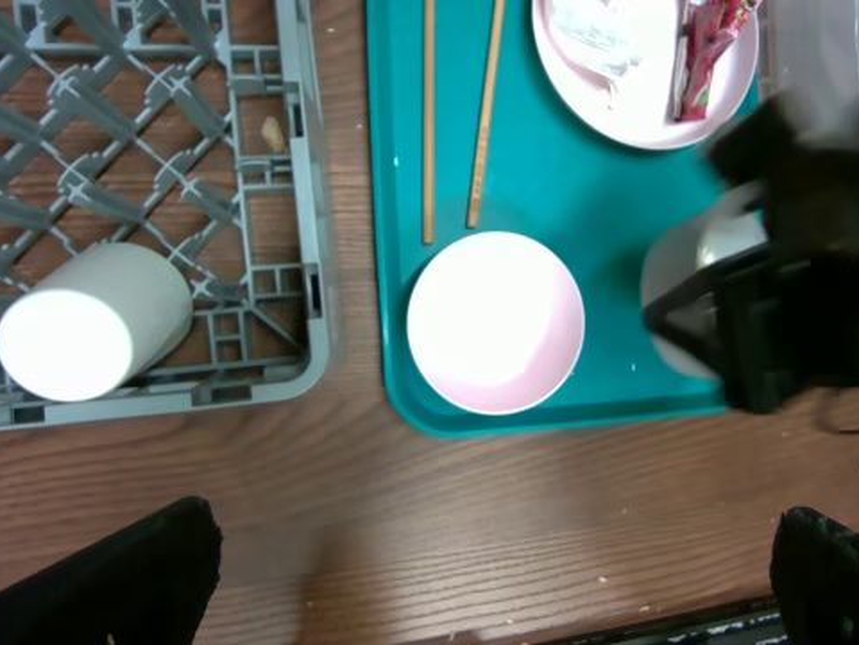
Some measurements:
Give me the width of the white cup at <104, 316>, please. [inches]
The span of the white cup at <104, 316> from edge to edge is 2.6 inches.
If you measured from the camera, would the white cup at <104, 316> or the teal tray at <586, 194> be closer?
In the comparison between the white cup at <104, 316> and the teal tray at <586, 194>, the closer to the camera is the white cup.
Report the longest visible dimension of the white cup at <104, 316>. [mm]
At its longest, the white cup at <104, 316> measures roughly 99 millimetres.
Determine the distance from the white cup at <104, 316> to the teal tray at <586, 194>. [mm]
The actual distance between the white cup at <104, 316> and the teal tray at <586, 194> is close to 320 millimetres.
